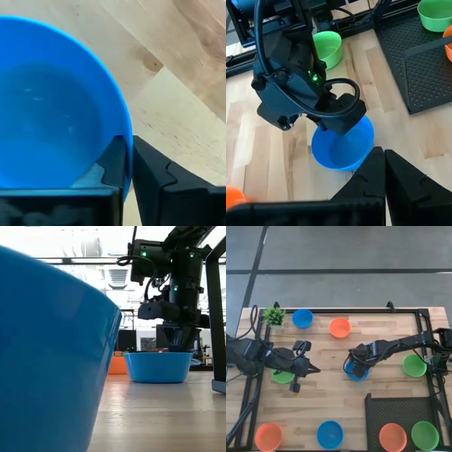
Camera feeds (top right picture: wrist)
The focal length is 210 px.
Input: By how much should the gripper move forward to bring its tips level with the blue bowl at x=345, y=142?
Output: 28.6 cm.
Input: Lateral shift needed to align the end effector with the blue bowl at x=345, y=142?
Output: Left: 5.3 cm.
